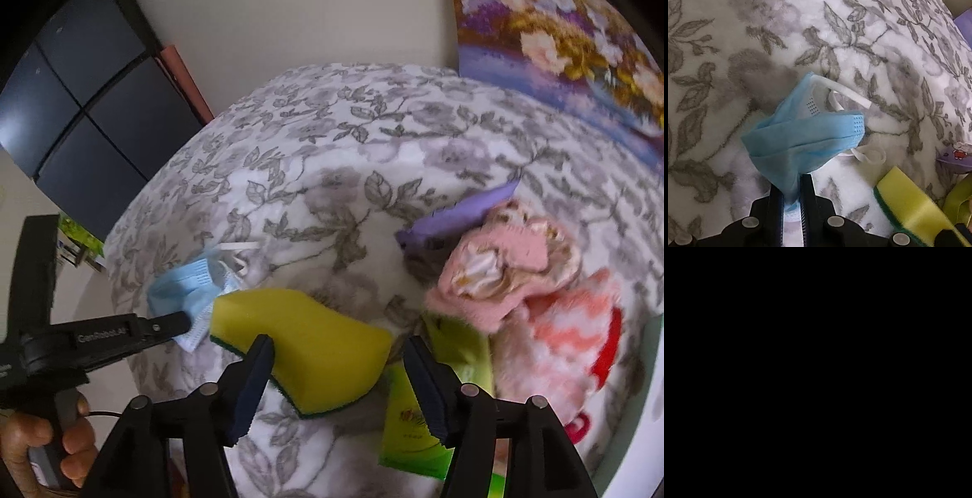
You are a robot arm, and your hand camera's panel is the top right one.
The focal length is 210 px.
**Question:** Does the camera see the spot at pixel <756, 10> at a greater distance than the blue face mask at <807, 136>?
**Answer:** Yep

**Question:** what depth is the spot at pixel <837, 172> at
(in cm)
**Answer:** 16.7 centimeters

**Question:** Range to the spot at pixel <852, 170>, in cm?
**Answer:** 17.4 centimeters

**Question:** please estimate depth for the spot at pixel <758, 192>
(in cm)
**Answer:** 13.7 centimeters

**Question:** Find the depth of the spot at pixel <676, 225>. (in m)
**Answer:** 0.106 meters

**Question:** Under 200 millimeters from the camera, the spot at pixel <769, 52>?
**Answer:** Yep

